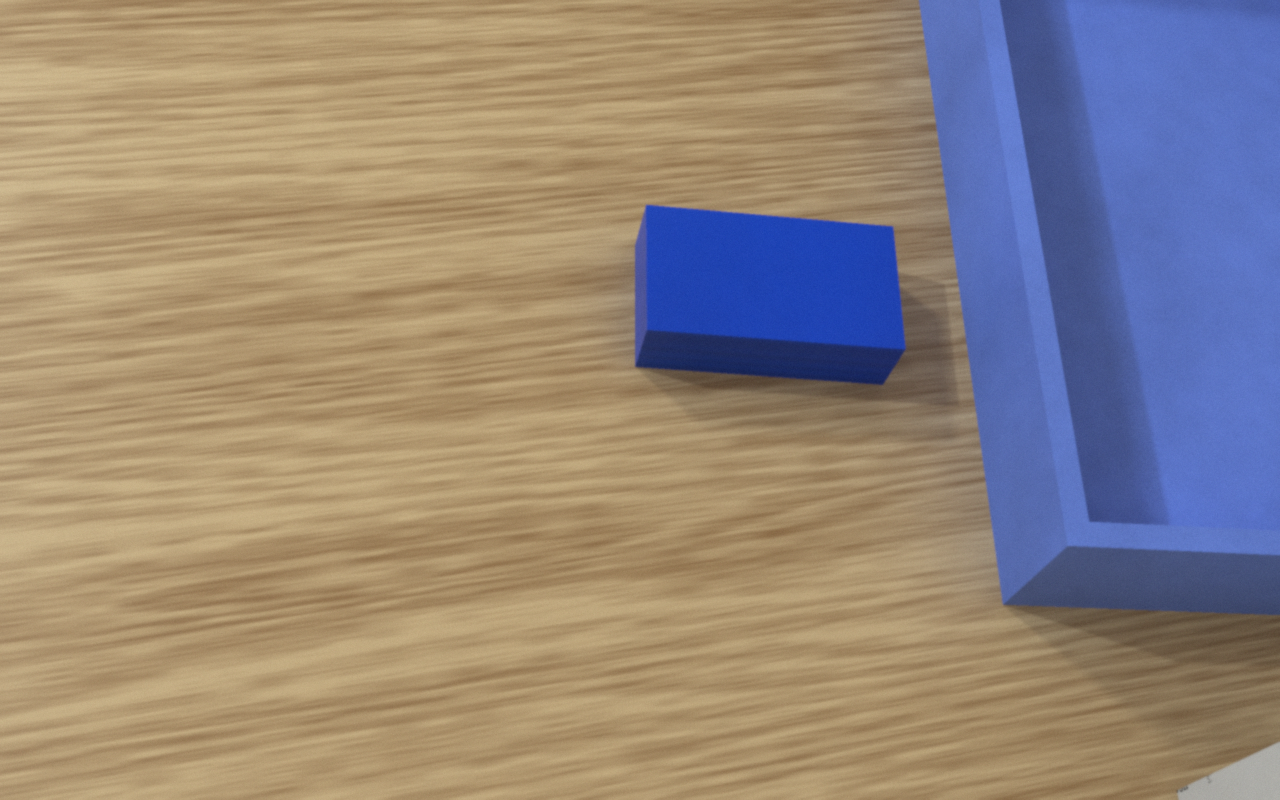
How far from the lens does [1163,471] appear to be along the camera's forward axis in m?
0.429

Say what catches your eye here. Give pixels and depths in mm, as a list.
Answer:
- block (766, 296): 414 mm

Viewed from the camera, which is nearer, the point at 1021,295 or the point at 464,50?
the point at 1021,295

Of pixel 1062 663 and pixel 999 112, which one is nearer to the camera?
pixel 1062 663

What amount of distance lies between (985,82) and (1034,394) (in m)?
0.106

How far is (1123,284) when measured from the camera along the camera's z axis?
1.506ft

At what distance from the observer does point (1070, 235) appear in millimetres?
465

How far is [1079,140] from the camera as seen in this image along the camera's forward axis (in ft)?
1.588

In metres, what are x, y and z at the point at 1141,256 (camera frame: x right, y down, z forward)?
(0.160, -0.046, 0.465)

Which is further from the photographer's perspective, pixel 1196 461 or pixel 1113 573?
pixel 1196 461

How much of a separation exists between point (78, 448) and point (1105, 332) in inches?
11.81

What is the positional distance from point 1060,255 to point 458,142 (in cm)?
19.2

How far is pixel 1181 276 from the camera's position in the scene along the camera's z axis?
0.464 metres

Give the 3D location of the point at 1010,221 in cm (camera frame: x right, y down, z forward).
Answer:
(10.5, -5.1, 41.5)

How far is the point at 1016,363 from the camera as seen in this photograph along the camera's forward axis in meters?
0.405

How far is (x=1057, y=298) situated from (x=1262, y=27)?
15.5cm

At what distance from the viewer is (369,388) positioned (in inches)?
15.95

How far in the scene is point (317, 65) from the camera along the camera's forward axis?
0.454 meters
